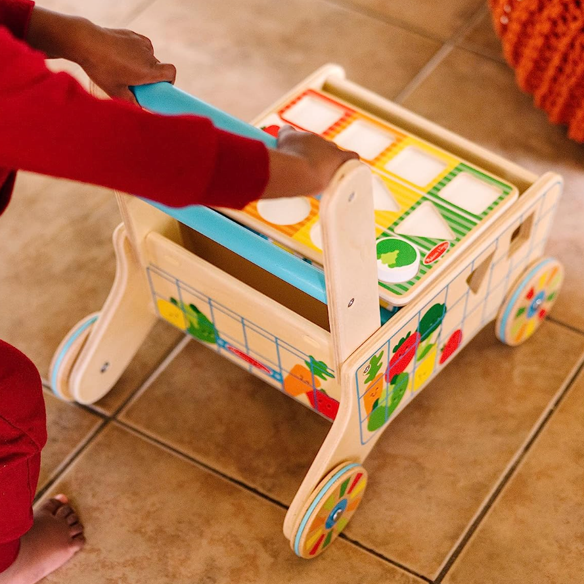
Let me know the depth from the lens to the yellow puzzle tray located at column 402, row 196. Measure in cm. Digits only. 123.7
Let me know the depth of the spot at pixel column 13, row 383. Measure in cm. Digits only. 112.2
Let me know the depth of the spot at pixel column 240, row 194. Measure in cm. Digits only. 97.6
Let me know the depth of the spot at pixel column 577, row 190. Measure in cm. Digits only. 152.0
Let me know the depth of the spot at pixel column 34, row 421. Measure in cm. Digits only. 114.5
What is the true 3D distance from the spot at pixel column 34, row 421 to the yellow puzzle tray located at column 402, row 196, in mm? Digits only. 361
